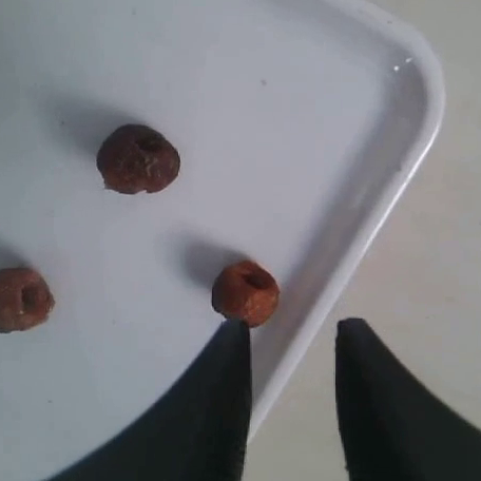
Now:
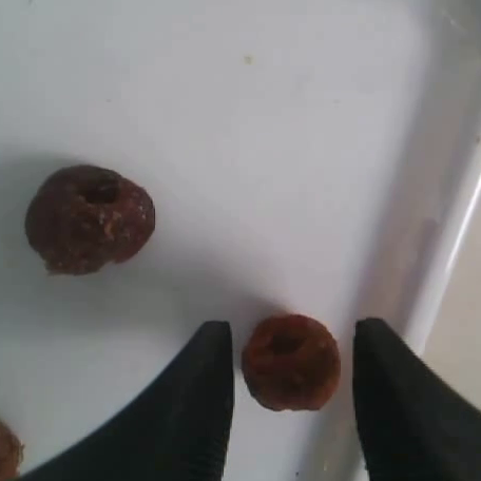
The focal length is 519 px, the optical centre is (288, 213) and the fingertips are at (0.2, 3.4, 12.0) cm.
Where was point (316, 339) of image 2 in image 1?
[267, 284]
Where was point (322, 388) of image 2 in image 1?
[263, 312]
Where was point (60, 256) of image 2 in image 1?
[114, 178]
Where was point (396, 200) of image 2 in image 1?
[337, 199]
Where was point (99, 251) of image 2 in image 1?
[139, 181]
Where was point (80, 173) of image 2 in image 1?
[140, 129]
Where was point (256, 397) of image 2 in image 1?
[215, 306]
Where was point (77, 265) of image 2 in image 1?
[123, 186]
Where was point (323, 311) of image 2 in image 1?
[275, 267]
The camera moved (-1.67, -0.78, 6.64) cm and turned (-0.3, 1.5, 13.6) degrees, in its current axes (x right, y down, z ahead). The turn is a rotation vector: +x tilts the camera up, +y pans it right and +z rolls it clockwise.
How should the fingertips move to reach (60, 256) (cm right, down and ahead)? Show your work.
Same point in image 1: (114, 178)
Lens distortion: small
With the camera's turn undone = (114, 178) rotated by (0.3, -1.5, -13.6) degrees = (95, 219)
Disparity in y = 219 - 256 = -37 px
Pixels from centre = 219 - 213 = 6 px
Depth = (focal length * move down - pixels from centre * move ahead) / disparity = (519 * (-0.78) - 6 * 6.64) / (-37) = (-404.82 - 39.84) / (-37) = -444.66 / (-37) = 12.0 cm
Right of the camera = (x - centre x) * depth / focal length = (60 - 288) * 12.0 / 519 = -5.3 cm
Down from the camera = (y - centre y) * depth / focal length = (256 - 213) * 12.0 / 519 = 1.0 cm
From the fingertips = (right, down, depth) - fingertips = (-5.3, 1.0, 12.0) - (0.2, 3.4, 12.0) = (-5.5, -2.4, 0.0) cm
Between the fingers? no
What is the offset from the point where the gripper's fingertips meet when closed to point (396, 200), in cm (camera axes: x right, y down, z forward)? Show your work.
Same point in image 1: (337, 199)
Lens distortion: small
With the camera's turn undone = (337, 199) rotated by (0.3, -1.5, -13.6) degrees = (318, 187)
Disparity in x = 318 - 396 = -78 px
Pixels from centre = 318 - 288 = 30 px
Depth = (focal length * move right - pixels from centre * move ahead) / disparity = (519 * (-1.67) - 30 * 6.64) / (-78) = (-866.73 - 199.2) / (-78) = -1065.93 / (-78) = 13.7 cm
Right of the camera = (x - centre x) * depth / focal length = (396 - 288) * 13.7 / 519 = 2.9 cm
Down from the camera = (y - centre y) * depth / focal length = (200 - 213) * 13.7 / 519 = -0.3 cm
From the fingertips = (right, down, depth) - fingertips = (2.9, -0.3, 13.7) - (0.2, 3.4, 12.0) = (2.7, -3.7, 1.7) cm
Between the fingers? no
